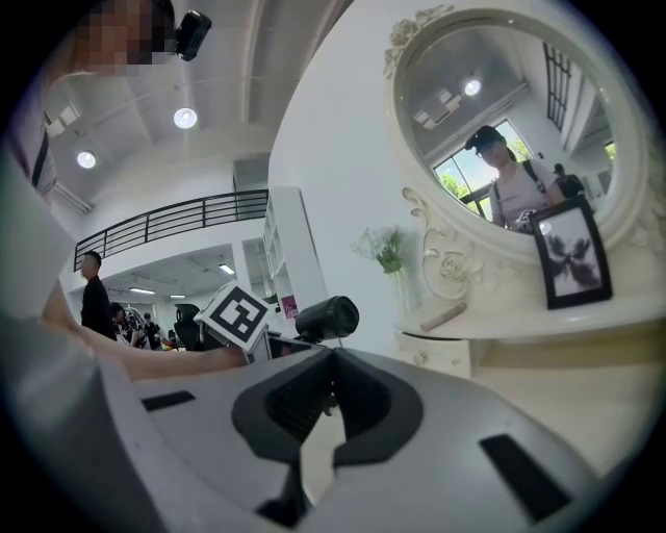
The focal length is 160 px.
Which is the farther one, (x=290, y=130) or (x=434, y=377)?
(x=290, y=130)

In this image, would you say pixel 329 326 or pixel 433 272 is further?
pixel 433 272

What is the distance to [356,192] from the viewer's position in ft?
2.030

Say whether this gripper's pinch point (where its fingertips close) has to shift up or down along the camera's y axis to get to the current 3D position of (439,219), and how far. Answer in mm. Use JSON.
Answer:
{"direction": "up", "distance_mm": 163}

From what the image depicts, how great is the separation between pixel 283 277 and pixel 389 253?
1508 mm

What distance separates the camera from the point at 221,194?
327.5cm

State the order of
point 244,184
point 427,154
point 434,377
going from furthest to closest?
1. point 244,184
2. point 427,154
3. point 434,377

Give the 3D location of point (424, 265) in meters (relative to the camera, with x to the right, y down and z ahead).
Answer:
(0.234, -0.004, 0.373)

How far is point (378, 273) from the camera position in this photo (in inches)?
24.34

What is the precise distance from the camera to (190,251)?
2699 mm

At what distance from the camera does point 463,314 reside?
10.36 inches

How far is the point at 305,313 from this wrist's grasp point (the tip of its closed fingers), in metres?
0.195

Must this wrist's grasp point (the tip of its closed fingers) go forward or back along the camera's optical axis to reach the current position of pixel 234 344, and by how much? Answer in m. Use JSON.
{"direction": "forward", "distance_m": 0.049}

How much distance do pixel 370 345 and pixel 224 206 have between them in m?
4.207

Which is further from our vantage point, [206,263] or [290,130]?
[206,263]

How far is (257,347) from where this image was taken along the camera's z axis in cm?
17.0

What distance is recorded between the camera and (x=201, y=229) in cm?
283.9

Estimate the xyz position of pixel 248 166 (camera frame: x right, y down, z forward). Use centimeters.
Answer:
(-242.0, -288.5, 370.4)

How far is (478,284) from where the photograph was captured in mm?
258

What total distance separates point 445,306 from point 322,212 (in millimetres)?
874

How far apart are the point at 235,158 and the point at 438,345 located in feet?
17.460

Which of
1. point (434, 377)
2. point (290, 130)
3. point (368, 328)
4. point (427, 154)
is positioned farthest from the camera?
point (290, 130)

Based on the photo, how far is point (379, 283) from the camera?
0.625 meters

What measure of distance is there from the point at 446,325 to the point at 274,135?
5.546 m

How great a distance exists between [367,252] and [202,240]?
12.550ft

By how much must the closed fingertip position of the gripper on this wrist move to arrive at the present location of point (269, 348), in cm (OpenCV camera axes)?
(-7.6, 5.2, 7.6)

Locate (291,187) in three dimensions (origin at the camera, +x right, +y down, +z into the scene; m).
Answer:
(-0.374, -0.718, 1.307)
